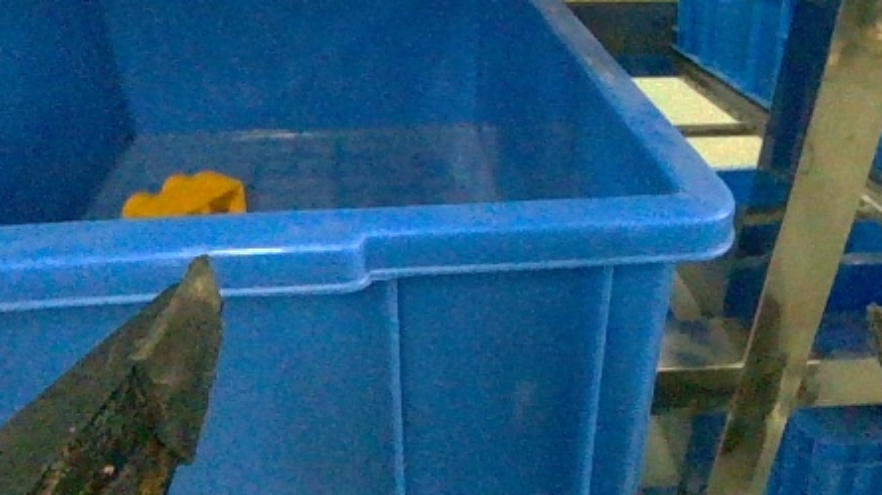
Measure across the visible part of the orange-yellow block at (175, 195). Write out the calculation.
Real size ~ 7.6 cm
Edge pixels: (128, 199), (245, 190)
Size in the image = sqrt((245 - 128)**2 + (199 - 190)**2) = 117 px
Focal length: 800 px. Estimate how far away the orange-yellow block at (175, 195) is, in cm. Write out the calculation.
Depth = focal length * real size / size in the image = 800 * 7.6 / 117 = 52.0 cm
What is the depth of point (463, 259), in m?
0.23
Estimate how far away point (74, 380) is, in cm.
7.9
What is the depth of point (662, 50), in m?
1.16
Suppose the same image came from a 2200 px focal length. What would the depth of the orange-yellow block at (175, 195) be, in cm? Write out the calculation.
Depth = focal length * real size / size in the image = 2200 * 7.6 / 117 = 142.9 cm
